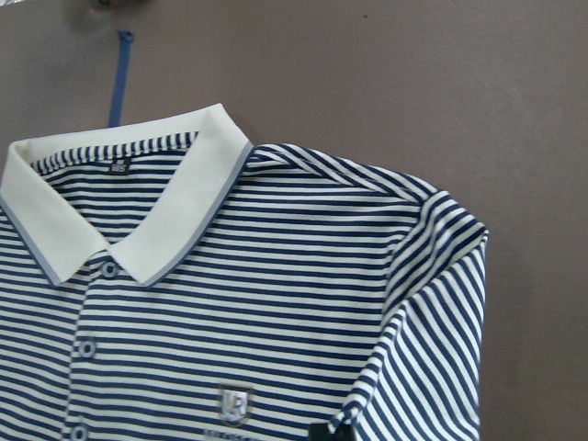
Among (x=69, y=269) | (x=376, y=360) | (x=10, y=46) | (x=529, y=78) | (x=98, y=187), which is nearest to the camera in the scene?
(x=376, y=360)

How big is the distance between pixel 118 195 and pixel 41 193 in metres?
0.055

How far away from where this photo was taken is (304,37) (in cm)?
29.3

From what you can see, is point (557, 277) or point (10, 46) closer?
point (557, 277)

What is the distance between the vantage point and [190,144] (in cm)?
28.2

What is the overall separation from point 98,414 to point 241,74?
23.5 cm

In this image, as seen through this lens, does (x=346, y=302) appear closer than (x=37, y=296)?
Yes

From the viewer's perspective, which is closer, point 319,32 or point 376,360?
point 376,360

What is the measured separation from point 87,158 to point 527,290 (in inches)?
11.23

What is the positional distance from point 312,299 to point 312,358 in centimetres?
3.2

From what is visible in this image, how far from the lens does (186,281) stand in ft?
0.858

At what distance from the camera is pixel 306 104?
0.914ft

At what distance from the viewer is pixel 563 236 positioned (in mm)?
219

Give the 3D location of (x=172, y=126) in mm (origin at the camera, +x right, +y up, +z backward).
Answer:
(-84, 64, -291)

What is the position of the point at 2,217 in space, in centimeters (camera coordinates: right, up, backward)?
(-21.1, 0.1, -30.5)

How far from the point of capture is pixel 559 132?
0.233 m

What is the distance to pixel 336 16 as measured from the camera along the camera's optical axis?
0.290 m

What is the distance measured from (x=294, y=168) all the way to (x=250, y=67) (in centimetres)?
8.9

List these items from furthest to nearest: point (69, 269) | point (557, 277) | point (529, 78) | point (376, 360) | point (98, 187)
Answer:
1. point (98, 187)
2. point (69, 269)
3. point (529, 78)
4. point (557, 277)
5. point (376, 360)

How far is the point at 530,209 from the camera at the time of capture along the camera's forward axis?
226 mm

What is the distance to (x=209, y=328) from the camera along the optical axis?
9.83 inches

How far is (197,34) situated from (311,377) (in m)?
0.254

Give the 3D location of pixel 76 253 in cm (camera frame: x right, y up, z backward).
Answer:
(-14.4, -2.2, -27.9)
